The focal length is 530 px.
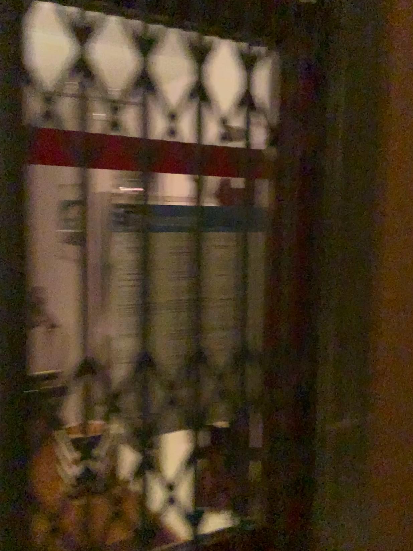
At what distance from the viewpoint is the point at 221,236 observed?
142 centimetres

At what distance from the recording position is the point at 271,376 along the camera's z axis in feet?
4.68

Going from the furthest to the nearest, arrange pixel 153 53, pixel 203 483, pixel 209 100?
1. pixel 209 100
2. pixel 153 53
3. pixel 203 483

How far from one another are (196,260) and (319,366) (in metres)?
0.45

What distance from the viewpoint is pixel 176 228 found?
1.31m

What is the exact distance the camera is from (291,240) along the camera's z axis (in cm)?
145

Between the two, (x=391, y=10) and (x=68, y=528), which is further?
(x=391, y=10)

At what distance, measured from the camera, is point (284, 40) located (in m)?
1.36

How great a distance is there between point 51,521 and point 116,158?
0.76 metres

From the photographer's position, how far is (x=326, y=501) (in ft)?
4.96

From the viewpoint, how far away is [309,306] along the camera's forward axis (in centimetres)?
148

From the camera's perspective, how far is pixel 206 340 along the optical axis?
1.43 m

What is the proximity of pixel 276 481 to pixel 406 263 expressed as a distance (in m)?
0.70

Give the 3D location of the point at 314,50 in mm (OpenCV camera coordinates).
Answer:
(281, -587, 1373)

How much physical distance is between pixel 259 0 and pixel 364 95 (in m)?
0.35

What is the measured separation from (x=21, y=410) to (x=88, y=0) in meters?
0.86

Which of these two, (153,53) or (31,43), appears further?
(153,53)

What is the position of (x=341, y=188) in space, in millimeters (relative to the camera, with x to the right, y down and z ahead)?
(361, -233, 1416)

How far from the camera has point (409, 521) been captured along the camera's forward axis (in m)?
1.62

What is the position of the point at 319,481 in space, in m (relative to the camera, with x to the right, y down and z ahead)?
(0.32, 0.57, 1.51)

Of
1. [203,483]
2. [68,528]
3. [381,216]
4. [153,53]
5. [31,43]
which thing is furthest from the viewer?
[153,53]

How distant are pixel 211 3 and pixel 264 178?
43 cm

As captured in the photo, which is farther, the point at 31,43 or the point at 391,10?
the point at 391,10
